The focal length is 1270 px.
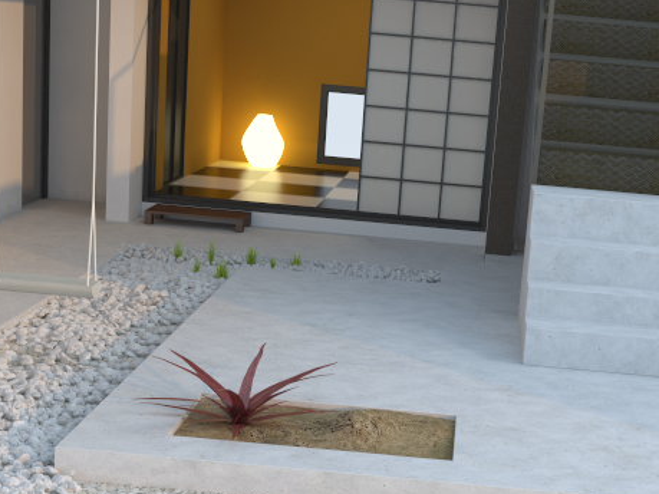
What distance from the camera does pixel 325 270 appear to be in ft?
26.3

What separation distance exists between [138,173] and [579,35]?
3653mm

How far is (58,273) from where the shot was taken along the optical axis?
7.41 meters

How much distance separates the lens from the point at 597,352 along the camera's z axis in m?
5.76

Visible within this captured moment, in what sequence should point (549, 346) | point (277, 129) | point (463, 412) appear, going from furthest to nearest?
point (277, 129) → point (549, 346) → point (463, 412)

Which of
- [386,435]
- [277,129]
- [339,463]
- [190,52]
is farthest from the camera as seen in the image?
[277,129]

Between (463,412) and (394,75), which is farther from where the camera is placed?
(394,75)

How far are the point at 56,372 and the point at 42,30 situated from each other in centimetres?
490

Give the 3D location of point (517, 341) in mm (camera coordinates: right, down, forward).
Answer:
(938, 469, 6261)

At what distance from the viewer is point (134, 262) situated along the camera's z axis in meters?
8.05

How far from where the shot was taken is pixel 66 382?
543 centimetres

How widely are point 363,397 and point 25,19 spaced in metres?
5.35

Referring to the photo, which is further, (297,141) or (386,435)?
(297,141)

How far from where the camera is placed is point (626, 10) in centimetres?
736

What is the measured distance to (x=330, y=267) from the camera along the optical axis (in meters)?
8.19

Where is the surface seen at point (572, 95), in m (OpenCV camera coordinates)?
(1.35, -0.84, 7.00)

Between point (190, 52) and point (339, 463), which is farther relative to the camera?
point (190, 52)

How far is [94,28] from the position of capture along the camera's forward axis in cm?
988

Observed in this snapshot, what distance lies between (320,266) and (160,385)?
3.20 meters

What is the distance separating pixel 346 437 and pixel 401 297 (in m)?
2.50

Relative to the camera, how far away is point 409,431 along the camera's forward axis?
473 cm

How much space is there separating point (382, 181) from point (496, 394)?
4.30m

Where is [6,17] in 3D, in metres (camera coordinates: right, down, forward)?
(-2.17, -1.54, 8.94)
